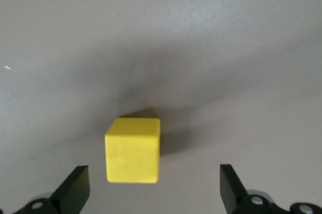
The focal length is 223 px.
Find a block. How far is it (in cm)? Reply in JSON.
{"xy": [133, 150], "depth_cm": 20.8}
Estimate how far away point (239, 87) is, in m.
0.242
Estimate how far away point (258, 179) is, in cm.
26.7
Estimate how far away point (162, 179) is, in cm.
26.9
